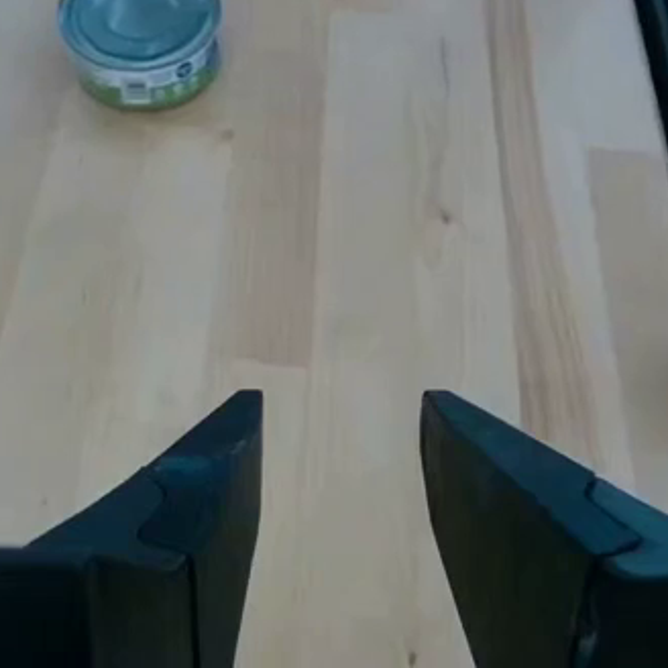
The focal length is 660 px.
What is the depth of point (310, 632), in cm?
24.9
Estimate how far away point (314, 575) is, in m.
0.257
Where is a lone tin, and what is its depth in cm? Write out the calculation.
Pixel: (141, 27)
Endpoints: (60, 31), (218, 31)
Apparent size = 218 − 60 = 158 px
Actual size ≈ 8.0 cm
Depth = focal length × actual size / apparent size = 660 × 8.0 / 158 = 33.4 cm
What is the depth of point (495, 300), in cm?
31.1
